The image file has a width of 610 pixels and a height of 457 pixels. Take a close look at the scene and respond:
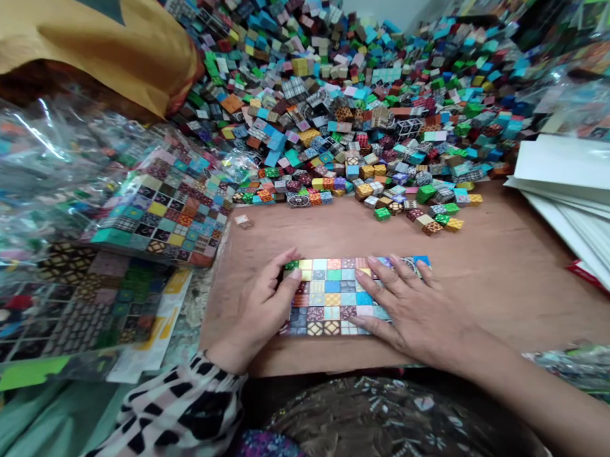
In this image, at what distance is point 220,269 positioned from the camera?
0.347 metres

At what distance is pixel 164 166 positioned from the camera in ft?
1.036

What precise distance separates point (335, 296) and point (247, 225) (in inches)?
8.76

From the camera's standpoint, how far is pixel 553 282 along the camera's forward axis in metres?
0.225

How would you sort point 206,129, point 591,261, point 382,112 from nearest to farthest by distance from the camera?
point 591,261 < point 382,112 < point 206,129

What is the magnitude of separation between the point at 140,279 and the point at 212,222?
5.45 inches

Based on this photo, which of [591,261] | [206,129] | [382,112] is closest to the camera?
[591,261]

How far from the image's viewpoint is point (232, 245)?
0.375 m

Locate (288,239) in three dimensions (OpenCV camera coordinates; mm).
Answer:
(-25, 25, 358)

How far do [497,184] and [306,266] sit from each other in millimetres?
398

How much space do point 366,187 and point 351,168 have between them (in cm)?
5.8

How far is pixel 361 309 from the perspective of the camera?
247 millimetres

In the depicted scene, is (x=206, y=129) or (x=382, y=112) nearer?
(x=382, y=112)

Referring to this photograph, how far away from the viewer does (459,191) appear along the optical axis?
323 mm

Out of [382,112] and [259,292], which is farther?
[382,112]

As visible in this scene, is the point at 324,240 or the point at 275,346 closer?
the point at 275,346

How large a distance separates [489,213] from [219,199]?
468 mm

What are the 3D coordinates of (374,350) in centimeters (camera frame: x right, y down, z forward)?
(8.3, 19.3, 23.4)

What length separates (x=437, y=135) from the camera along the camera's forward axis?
1.148ft

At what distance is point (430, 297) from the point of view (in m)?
0.214

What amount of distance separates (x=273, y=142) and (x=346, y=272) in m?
0.333

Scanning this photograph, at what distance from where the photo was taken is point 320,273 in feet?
0.937

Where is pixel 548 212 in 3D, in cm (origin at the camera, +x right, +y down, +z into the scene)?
(36.7, -3.3, 26.0)
